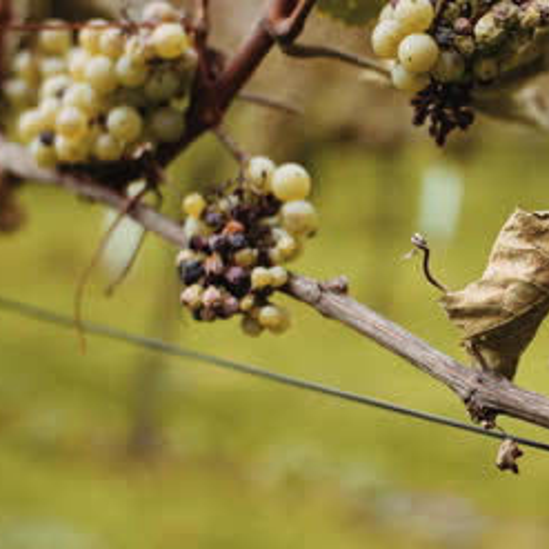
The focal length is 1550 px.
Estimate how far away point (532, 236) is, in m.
0.685
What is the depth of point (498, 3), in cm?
75.8
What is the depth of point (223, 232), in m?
0.815
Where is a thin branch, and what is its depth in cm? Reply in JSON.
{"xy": [334, 56], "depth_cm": 83.1}
